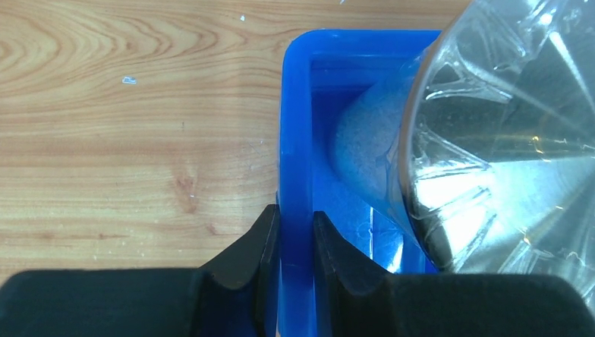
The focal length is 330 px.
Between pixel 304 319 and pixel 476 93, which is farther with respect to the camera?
pixel 304 319

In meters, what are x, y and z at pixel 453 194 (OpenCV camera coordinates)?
(0.043, 0.007, 0.090)

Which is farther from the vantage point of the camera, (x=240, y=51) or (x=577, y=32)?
(x=240, y=51)

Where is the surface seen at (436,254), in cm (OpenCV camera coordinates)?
(3.8, 2.4, 8.9)

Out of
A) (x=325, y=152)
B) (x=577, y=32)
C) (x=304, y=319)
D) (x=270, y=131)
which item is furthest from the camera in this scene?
(x=270, y=131)

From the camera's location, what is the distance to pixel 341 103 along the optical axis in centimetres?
18.6

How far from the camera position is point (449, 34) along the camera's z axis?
3.69 inches

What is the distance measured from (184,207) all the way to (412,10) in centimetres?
19.7

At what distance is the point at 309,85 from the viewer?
13.0 cm

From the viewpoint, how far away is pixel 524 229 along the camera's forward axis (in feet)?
0.290

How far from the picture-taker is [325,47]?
13.2cm

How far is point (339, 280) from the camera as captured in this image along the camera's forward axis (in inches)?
2.68

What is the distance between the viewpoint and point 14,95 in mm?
212

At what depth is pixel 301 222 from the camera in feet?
0.410

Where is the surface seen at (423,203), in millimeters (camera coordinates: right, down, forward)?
(34, 10, 89)

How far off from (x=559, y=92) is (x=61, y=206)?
0.889 ft

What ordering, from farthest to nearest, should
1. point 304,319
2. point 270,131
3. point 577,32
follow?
1. point 270,131
2. point 304,319
3. point 577,32

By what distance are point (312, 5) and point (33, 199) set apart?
0.741 feet

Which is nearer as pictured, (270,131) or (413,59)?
(413,59)

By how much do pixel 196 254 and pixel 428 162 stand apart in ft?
0.601

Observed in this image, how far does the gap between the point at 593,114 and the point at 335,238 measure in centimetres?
7.8

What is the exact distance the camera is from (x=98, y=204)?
0.726 feet

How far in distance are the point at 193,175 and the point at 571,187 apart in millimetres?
195
